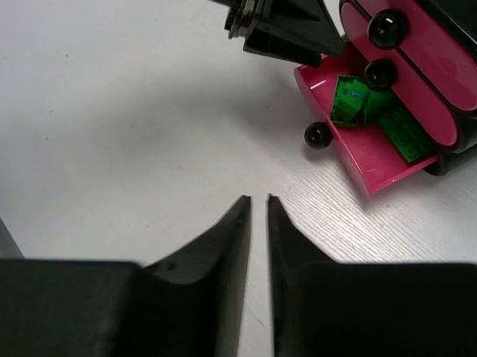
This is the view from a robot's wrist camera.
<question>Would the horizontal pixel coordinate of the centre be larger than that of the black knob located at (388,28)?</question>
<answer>No.</answer>
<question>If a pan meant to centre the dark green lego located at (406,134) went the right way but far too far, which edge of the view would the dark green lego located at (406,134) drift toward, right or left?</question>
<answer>Left.</answer>
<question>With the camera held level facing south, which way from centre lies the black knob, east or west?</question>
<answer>West.</answer>
